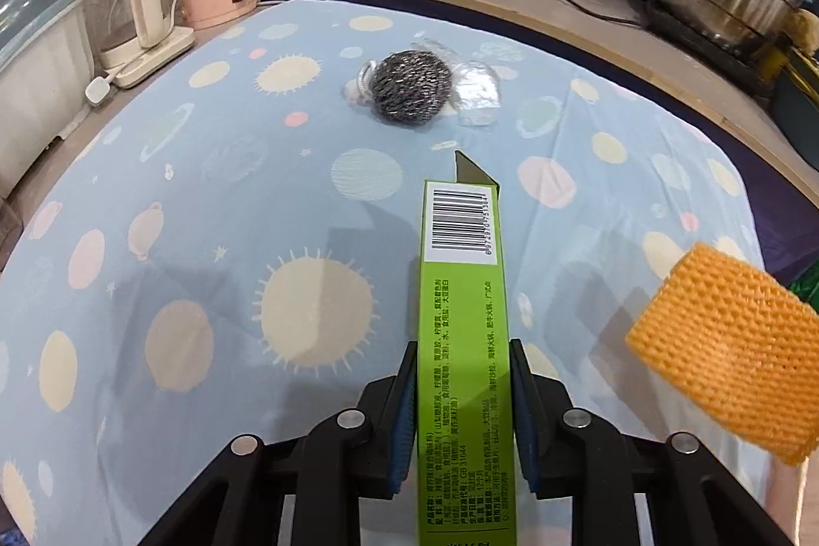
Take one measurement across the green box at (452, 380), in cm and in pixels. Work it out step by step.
Real span ≈ 2.7 cm
Edge pixels: (416, 382), (510, 379)
Apparent span = √((510 - 416)² + (382 - 379)²) = 94 px
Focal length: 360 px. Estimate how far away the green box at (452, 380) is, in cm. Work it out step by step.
Distance from the camera = focal length · real span / apparent span = 360 · 2.7 / 94 = 10.3 cm
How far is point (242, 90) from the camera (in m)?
0.256
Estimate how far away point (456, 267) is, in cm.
11.7
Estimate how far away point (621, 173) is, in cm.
27.6
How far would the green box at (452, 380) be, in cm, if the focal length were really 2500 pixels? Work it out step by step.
Distance from the camera = focal length · real span / apparent span = 2500 · 2.7 / 94 = 71.8 cm
